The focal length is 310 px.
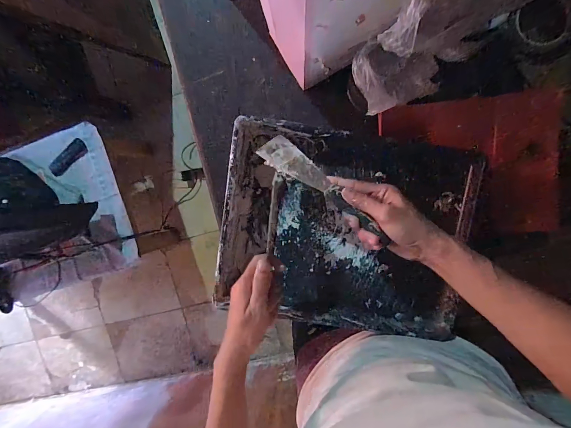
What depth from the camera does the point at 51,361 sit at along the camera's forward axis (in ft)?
5.152

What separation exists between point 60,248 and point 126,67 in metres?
0.723

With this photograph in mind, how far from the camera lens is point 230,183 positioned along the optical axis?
1.426 ft

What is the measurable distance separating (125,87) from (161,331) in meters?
1.090

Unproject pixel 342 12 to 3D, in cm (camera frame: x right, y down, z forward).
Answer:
(5.4, -19.1, 29.4)

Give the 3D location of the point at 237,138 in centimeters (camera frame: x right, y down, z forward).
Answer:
(-6.7, -10.5, 42.9)

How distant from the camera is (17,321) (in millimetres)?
1551

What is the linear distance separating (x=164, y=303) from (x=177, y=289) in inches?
3.78

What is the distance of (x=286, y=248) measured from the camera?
50.1cm

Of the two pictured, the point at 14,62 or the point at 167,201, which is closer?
the point at 14,62

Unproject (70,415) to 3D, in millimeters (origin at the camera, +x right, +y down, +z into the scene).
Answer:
(-939, 880, 1352)

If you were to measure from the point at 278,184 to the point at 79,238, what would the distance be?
874 millimetres

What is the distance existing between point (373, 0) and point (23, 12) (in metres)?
1.224

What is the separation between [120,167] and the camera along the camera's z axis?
1.305 metres

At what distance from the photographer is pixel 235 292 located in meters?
0.380

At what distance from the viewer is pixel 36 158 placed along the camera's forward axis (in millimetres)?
1033

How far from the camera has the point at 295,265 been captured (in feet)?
1.617

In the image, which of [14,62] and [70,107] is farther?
[70,107]

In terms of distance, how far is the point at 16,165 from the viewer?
1.067 meters

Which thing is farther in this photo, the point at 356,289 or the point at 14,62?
the point at 14,62

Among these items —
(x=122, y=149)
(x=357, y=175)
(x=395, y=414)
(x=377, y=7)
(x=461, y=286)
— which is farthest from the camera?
(x=122, y=149)

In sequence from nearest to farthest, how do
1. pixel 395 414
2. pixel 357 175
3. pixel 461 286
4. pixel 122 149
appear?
1. pixel 395 414
2. pixel 461 286
3. pixel 357 175
4. pixel 122 149

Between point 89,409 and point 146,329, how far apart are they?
1.275 ft
